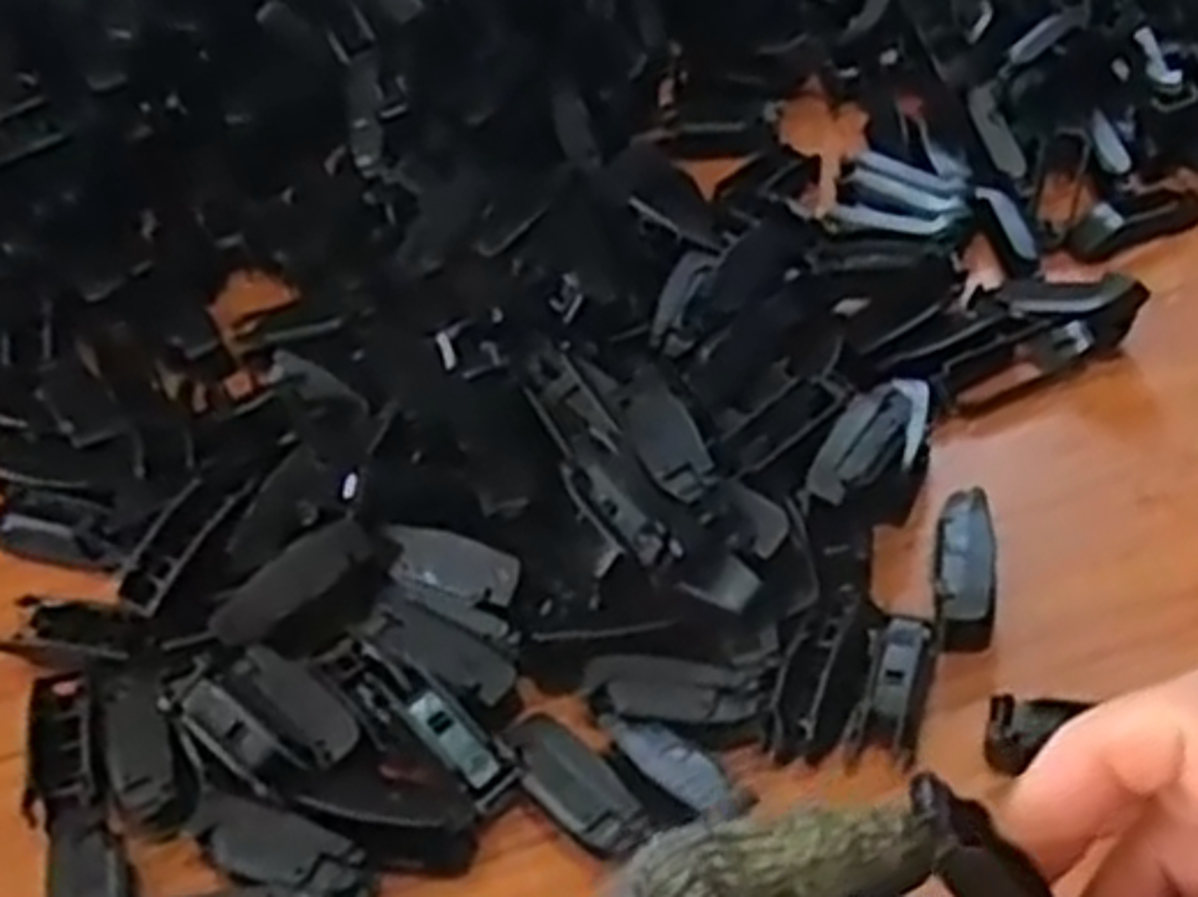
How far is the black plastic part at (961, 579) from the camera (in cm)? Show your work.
Endpoints: (965, 489), (964, 652)
Physical size ≈ 4.8 cm
Size in pixels = sqrt((965 - 964)^2 + (652 - 489)^2) = 163 px
Focal length ≈ 1500 px
Depth = focal length * physical size / size in pixels = 1500 * 4.8 / 163 = 44.2 cm
